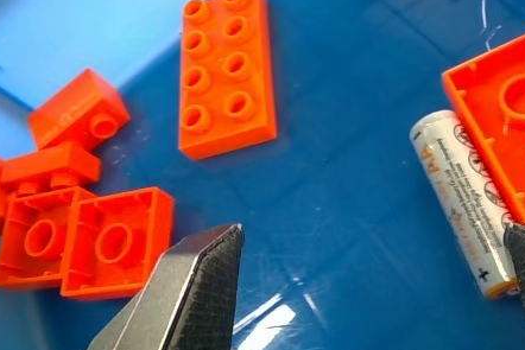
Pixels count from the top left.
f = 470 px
Horizontal move in the image needed to bring the orange brick @ (226, 70) to the white battery: right.
the on-screen vertical direction for getting the white battery to the orange brick @ (226, 70) is up
